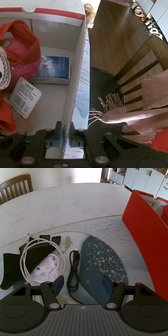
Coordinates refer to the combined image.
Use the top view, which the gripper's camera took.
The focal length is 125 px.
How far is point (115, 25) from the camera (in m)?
1.411
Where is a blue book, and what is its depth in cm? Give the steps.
Location: (55, 68)
Edges: (51, 83), (52, 56)
Size in pixels = sqrt((52 - 51)**2 + (83 - 56)**2) = 27 px
True size ~ 5.2 cm
Distance from the camera = focal length * true size / size in pixels = 125 * 5.2 / 27 = 24.1 cm
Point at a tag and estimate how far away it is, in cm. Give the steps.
Location: (25, 97)
Edges: (15, 110), (32, 84)
Size in pixels = sqrt((32 - 15)**2 + (110 - 84)**2) = 31 px
True size ~ 4.3 cm
Distance from the camera = focal length * true size / size in pixels = 125 * 4.3 / 31 = 17.3 cm
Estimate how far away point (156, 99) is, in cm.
35.2
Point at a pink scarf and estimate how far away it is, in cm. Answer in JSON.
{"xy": [165, 101], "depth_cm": 31.2}
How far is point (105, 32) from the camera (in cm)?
132.5
